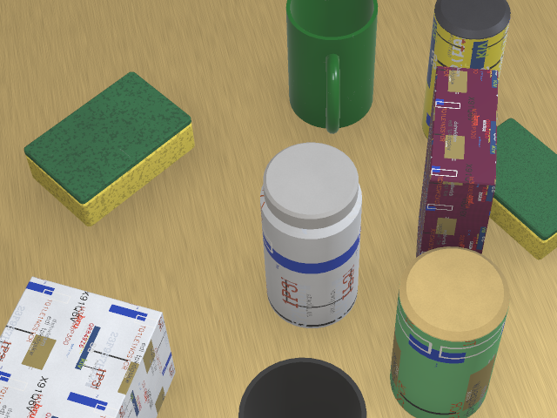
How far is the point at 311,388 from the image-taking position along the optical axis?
0.722m

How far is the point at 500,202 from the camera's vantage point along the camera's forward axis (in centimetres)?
84.6

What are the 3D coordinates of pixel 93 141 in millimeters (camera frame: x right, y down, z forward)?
(-139, -51, 881)

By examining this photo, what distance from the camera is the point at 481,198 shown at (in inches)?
27.26

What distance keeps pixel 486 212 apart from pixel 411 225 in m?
0.170

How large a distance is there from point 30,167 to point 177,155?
11.3cm

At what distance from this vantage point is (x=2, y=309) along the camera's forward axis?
0.840 meters

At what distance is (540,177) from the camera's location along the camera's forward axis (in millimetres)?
854

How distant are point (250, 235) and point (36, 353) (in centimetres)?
20.7

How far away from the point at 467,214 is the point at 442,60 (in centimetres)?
16.6

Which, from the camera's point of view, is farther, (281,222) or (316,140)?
(316,140)

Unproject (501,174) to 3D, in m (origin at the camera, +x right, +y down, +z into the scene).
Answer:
(0.164, -0.025, 0.856)

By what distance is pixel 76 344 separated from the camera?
2.386 ft

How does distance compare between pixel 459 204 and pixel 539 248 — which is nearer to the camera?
pixel 459 204

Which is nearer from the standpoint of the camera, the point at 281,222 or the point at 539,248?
the point at 281,222

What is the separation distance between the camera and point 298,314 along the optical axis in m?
0.804

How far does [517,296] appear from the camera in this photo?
0.834m
